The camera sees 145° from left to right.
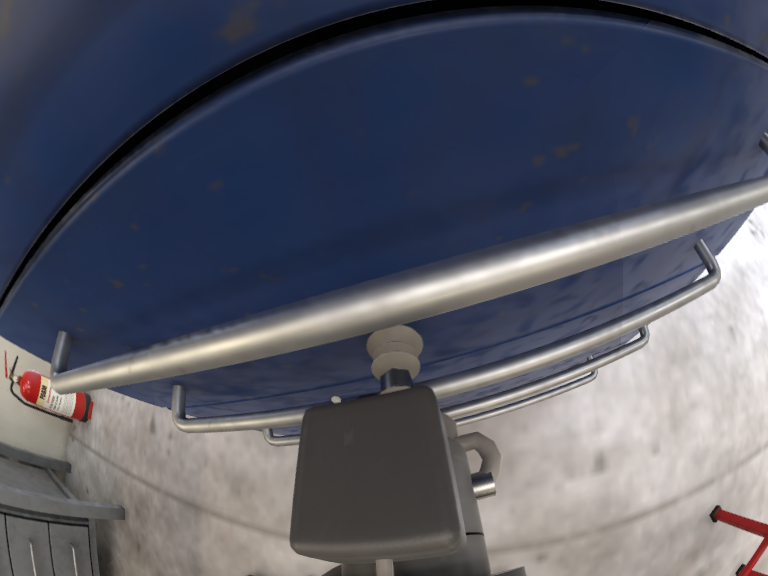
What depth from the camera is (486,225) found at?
0.307 ft

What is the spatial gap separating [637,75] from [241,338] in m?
0.122

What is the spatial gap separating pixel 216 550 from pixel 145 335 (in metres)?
0.882

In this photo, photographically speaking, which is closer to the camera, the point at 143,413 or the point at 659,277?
the point at 659,277

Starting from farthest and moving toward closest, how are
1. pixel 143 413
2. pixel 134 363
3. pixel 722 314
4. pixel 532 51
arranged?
pixel 143 413 > pixel 722 314 > pixel 134 363 > pixel 532 51

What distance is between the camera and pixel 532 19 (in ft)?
0.130

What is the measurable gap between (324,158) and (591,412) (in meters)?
0.720

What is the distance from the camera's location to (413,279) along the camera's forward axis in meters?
0.058

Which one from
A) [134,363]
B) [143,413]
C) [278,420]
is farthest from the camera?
[143,413]

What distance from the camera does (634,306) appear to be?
0.213m

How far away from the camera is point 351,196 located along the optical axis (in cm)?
7.6

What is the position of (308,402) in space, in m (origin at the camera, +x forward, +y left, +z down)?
(0.255, 0.068, 0.103)

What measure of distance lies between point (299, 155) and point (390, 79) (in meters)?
0.026

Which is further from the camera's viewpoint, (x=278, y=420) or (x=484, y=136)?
(x=278, y=420)

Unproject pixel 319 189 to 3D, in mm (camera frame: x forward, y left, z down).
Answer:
(72, 16, -24)

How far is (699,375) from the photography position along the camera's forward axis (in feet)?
1.473

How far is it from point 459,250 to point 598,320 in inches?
7.82

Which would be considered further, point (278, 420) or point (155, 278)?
point (278, 420)

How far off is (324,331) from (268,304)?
60mm

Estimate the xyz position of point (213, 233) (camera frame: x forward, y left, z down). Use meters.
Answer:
(0.076, 0.048, -0.015)

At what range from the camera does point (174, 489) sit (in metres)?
0.637

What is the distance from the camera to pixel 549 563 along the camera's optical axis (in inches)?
14.88

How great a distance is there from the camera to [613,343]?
33.4 cm
